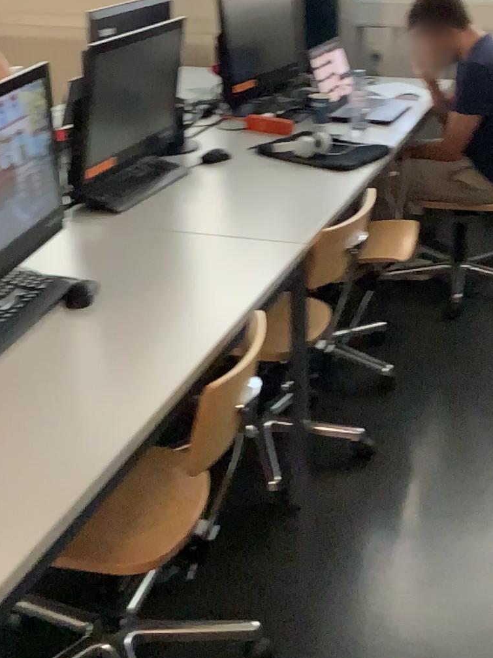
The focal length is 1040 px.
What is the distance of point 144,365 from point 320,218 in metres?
0.90

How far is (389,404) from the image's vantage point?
3308mm

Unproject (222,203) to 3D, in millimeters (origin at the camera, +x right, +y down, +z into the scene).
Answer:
(-65, -341, 2844)

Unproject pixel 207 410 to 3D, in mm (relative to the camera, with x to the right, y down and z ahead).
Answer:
(-105, 222, 2957)

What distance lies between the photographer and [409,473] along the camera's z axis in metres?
2.94

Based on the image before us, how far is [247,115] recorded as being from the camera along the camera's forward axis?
3624mm

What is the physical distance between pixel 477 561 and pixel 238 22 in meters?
2.11

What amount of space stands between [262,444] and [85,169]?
2.93 feet

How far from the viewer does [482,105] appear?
3637mm

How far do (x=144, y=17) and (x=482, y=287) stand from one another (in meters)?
1.95

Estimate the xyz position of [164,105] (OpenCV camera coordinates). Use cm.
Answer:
(-23, -63, 291)

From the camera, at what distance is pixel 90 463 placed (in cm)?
166

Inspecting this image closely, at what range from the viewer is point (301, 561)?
8.52 feet

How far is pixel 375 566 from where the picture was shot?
257 cm

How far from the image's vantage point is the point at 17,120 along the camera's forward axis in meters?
2.20

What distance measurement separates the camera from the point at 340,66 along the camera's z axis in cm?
386
